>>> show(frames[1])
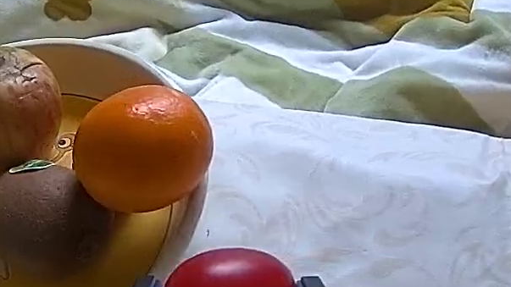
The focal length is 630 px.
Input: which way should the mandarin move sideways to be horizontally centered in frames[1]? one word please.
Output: right
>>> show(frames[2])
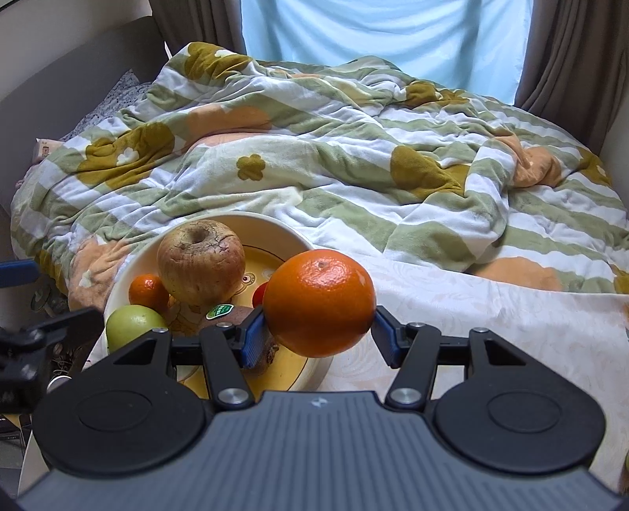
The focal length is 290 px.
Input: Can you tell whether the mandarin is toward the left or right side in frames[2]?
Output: left
